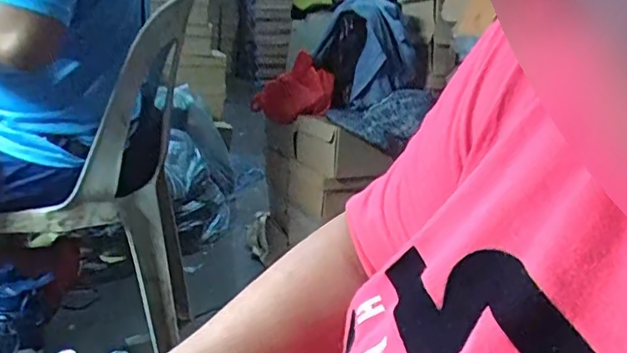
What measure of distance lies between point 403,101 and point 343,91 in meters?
0.172

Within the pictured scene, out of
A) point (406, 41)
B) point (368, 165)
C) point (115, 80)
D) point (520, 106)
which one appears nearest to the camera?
point (520, 106)

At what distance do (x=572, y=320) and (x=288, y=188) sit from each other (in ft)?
3.871

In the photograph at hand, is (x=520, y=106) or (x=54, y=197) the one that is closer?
(x=520, y=106)

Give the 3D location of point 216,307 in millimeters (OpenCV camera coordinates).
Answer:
(-247, 334, 1441)

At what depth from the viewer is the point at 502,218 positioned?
19.9 cm

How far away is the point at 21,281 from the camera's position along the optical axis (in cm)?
89.3

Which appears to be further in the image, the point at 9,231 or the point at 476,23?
the point at 476,23

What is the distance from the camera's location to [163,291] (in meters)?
1.098

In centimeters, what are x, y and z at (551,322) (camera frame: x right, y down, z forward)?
(7.1, 4.4, 16.9)

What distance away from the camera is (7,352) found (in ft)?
2.909

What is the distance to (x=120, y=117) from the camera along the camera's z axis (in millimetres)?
927

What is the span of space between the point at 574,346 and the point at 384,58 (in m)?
1.101

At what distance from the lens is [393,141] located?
3.546 ft

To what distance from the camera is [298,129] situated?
123.9cm

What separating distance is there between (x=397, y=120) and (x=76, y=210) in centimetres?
59.8

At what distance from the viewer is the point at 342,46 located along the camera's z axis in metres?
1.258

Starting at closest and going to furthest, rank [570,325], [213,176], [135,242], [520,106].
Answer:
[570,325] → [520,106] → [135,242] → [213,176]

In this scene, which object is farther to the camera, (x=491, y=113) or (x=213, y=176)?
(x=213, y=176)

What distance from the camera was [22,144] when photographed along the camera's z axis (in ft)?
2.865

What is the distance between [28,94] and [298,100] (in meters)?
0.547

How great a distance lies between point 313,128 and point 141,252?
0.418 m

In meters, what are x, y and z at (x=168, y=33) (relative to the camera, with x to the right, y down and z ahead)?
(-0.257, -0.253, 1.001)
